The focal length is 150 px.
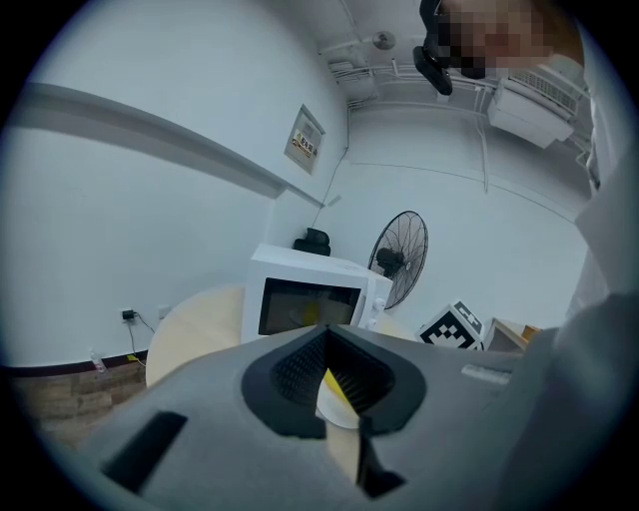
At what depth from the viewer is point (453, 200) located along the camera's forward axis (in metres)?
1.250

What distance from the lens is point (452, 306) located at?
14.9 centimetres

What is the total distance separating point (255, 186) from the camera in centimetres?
111.4

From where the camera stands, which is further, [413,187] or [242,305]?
[413,187]

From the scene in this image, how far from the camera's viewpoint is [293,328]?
1.263ft

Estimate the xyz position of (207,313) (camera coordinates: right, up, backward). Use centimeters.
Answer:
(-39.0, -20.6, -41.3)

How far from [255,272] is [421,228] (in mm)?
1151

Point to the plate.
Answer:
[333,411]

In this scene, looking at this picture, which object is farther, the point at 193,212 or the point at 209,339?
the point at 193,212

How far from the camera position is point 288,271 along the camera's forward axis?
34.5 cm

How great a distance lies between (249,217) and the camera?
115.1cm

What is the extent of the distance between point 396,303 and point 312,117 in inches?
74.25

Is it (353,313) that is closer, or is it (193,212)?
(353,313)

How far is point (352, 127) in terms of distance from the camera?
1767mm

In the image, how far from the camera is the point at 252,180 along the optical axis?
107.4cm

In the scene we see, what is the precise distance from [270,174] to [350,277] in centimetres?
109.1

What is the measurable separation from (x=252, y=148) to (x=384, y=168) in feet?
4.770

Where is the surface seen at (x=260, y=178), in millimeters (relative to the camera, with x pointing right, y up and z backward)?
(-527, 623, -1129)
